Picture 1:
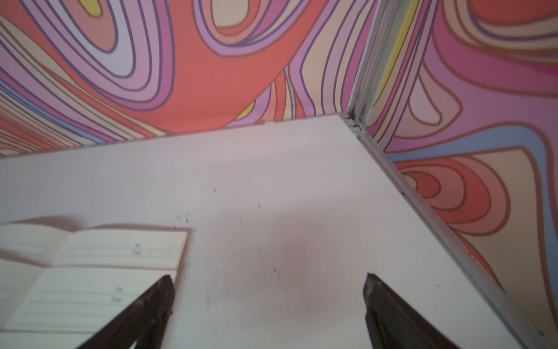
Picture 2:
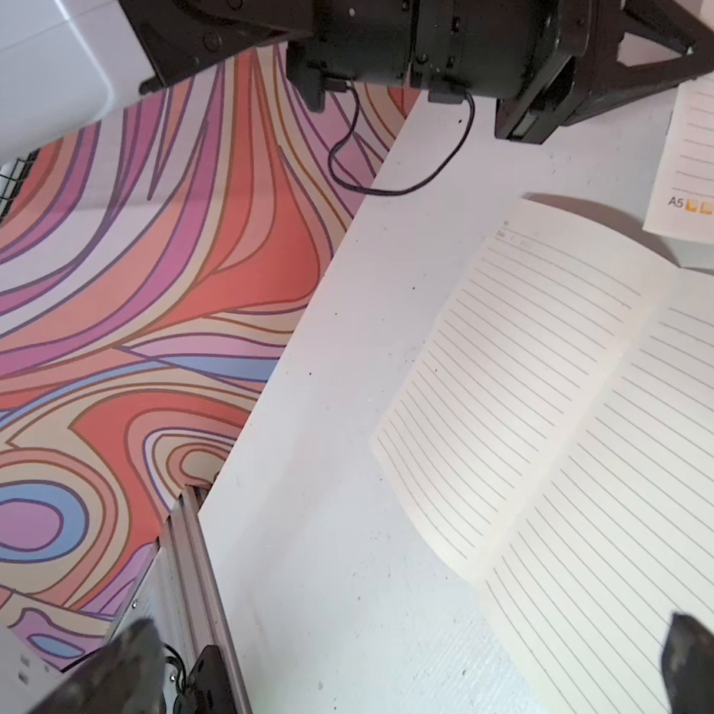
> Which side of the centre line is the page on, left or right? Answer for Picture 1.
Left.
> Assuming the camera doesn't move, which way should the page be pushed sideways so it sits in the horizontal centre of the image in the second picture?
Left.
